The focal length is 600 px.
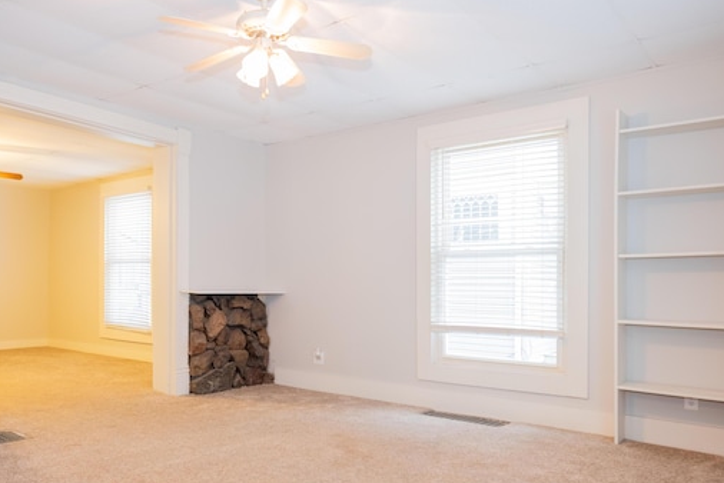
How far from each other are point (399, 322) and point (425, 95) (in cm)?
171

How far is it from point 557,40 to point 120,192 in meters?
5.71

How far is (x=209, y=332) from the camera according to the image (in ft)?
16.0

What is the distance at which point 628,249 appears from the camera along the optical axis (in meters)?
3.62

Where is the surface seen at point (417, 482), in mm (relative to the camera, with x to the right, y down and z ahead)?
(254, 1113, 2768)

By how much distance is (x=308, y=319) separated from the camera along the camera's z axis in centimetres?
519

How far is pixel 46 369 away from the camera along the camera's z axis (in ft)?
19.8

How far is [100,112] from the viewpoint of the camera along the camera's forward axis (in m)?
4.26

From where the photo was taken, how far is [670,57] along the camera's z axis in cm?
341

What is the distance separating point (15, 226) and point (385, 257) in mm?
5804

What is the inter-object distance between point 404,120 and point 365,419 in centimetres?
224

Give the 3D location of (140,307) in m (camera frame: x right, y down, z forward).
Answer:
(-2.58, 0.78, 7.03)

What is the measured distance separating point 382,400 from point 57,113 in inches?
122

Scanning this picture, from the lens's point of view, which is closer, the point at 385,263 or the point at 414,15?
the point at 414,15

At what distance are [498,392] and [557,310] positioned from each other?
0.70 m

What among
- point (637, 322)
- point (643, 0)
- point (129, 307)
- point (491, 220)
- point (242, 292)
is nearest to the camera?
point (643, 0)

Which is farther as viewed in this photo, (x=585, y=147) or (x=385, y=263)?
(x=385, y=263)

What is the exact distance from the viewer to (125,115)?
174 inches

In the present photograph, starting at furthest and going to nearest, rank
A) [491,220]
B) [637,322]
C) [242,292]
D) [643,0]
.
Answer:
[242,292] > [491,220] > [637,322] > [643,0]

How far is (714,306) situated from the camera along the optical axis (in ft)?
11.0

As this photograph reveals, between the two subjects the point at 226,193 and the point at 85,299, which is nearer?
the point at 226,193

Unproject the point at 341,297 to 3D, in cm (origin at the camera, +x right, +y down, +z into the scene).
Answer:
(-17, 47, 499)

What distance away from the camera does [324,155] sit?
5.15m
